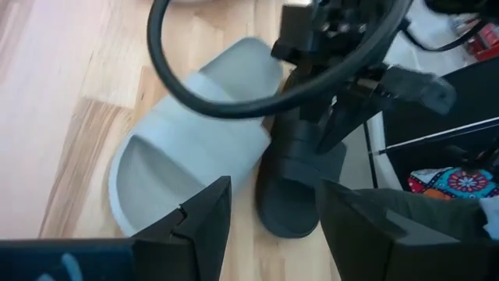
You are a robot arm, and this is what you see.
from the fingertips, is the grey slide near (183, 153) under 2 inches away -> no
